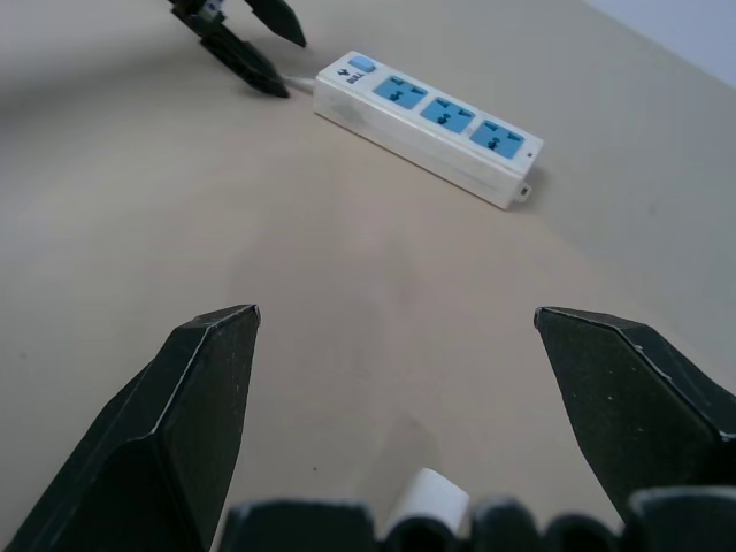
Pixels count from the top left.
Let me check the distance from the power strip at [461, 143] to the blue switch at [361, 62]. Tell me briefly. roughly 112mm
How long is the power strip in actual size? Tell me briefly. About 169mm.
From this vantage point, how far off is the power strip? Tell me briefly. The power strip sits about 316mm away.
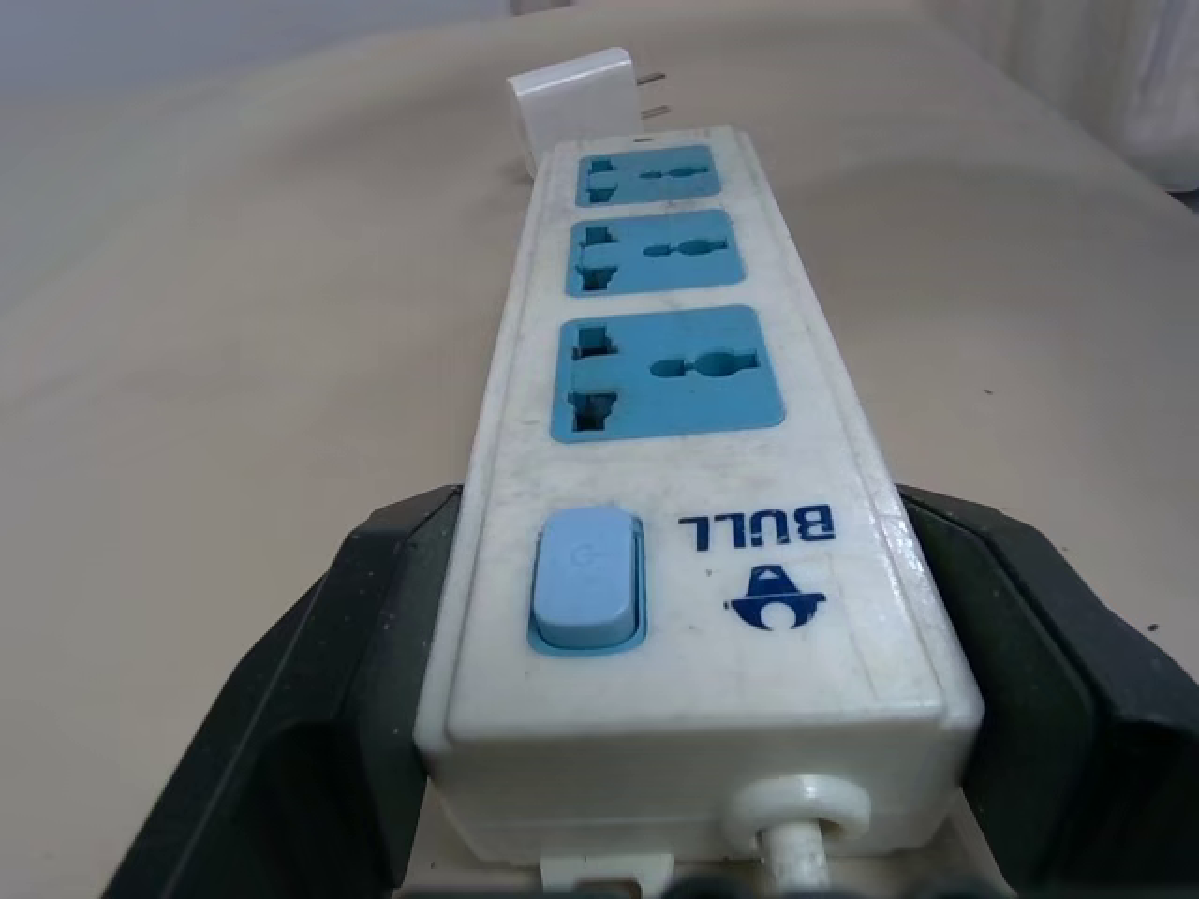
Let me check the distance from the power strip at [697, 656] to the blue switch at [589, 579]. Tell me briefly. roughly 13mm
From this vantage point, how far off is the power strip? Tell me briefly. The power strip sits about 73mm away.
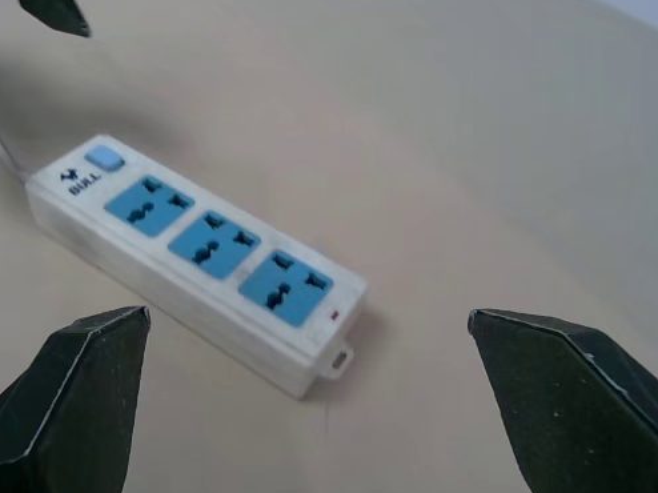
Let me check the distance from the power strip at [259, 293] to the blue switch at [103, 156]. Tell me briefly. roughly 115mm
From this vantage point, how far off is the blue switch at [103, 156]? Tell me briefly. The blue switch at [103, 156] sits about 274mm away.
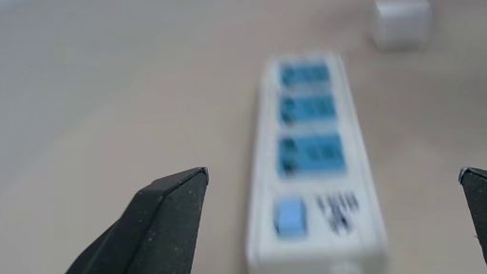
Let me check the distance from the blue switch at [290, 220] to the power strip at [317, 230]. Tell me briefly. roughly 12mm
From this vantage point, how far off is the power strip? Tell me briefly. The power strip sits about 152mm away.
